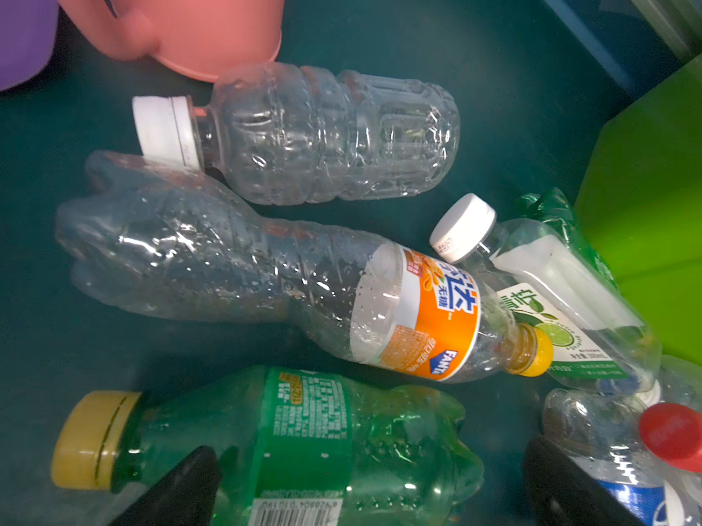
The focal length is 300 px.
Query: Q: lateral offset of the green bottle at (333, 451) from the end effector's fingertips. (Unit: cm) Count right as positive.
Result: -1.0
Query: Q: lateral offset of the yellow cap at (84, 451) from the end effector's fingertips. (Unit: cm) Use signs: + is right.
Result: -8.8
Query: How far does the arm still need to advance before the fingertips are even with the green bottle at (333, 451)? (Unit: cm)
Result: 1.1
